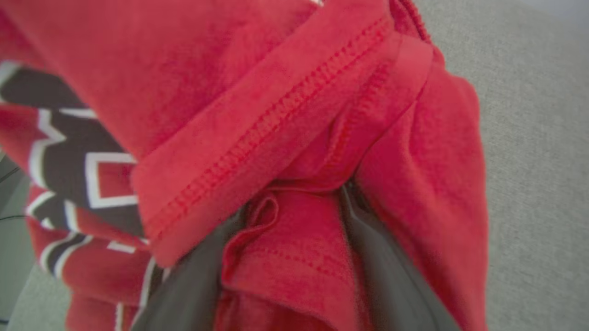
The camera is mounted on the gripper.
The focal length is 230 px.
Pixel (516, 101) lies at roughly thirteen centimetres from the camera.
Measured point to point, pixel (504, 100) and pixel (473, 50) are four centimetres apart.
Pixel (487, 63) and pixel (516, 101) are three centimetres apart.
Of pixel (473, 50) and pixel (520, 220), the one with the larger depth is pixel (473, 50).
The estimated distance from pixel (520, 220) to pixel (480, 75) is nine centimetres.
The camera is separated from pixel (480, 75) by thirteen centimetres.
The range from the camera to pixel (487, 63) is thirteen centimetres.
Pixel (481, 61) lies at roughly thirteen centimetres from the camera.
